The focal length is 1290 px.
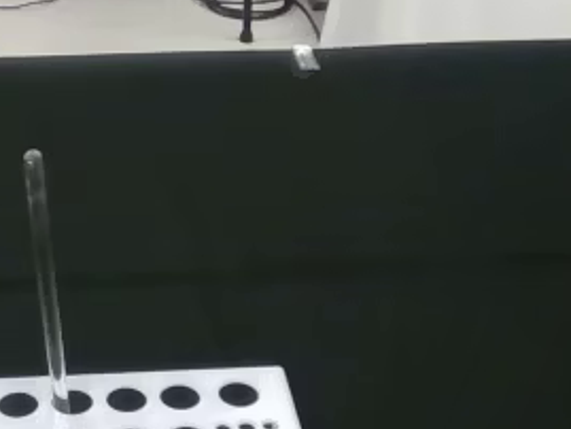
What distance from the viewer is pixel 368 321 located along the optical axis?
2.927 feet

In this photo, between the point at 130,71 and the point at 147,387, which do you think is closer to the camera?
the point at 147,387

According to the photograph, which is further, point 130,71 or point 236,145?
point 130,71

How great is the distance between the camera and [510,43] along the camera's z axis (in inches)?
50.23

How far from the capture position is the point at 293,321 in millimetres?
884

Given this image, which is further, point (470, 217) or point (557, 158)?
point (557, 158)

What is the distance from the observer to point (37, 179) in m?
0.570

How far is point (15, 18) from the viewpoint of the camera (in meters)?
2.857

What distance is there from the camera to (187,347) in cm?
84.9

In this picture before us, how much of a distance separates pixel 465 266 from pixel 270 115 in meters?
0.245

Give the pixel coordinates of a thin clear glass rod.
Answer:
[45, 296]

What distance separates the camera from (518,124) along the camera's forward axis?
3.743 ft

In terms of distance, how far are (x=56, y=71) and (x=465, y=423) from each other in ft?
1.729

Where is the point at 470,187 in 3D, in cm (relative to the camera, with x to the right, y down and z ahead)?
(14.5, -2.1, 104.8)

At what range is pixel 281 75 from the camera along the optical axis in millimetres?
1179

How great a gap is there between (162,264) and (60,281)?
7.6 cm

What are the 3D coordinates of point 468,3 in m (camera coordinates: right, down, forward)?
(0.235, -0.275, 1.744)

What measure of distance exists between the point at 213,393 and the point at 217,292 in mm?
221
